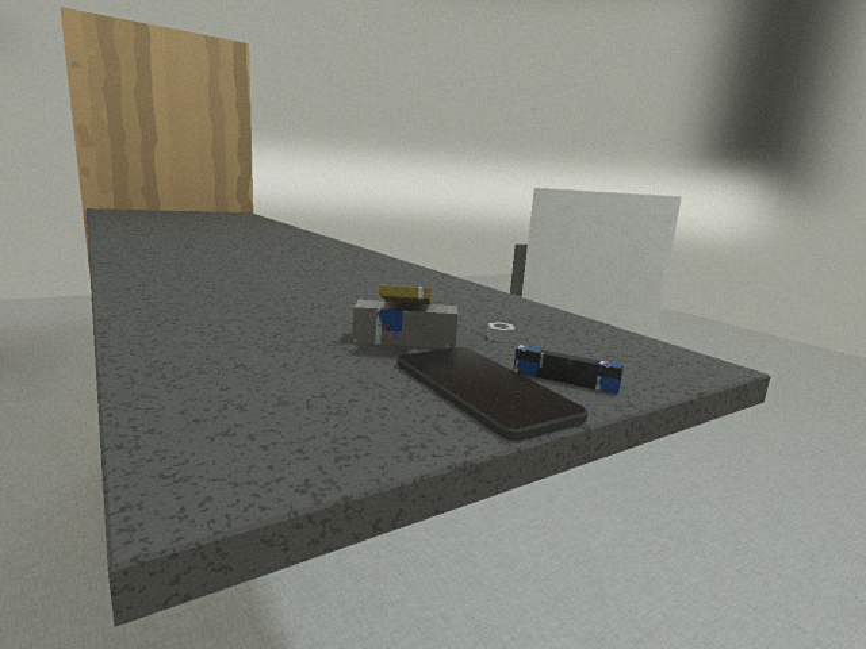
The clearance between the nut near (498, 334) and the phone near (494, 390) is 6.2 cm.
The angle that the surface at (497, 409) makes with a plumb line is 90°.
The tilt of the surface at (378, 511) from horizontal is 90°.
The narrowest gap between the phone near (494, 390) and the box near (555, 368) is 1.1 cm.
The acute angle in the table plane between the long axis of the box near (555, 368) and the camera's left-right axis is 26°.
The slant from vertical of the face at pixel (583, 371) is 0°.
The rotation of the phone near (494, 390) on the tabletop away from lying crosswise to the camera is 58°.
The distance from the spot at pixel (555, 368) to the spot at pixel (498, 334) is 10.9 cm.
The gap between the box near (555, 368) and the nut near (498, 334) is 7.6 cm.
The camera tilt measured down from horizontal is 15°.
